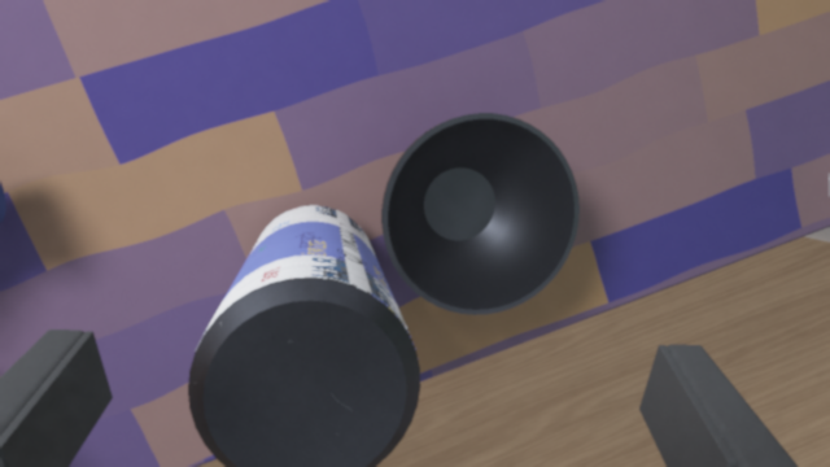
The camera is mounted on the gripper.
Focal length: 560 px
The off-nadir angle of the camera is 14°.
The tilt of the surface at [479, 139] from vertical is 35°.
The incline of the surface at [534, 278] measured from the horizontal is 82°.
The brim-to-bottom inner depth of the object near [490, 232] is 1.5 in.
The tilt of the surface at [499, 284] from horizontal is 68°.
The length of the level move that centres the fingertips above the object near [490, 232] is 2.1 in.
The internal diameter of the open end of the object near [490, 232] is 3.0 in.
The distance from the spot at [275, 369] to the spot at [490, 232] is 6.2 in.
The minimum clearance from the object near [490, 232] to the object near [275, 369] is 0.2 in.
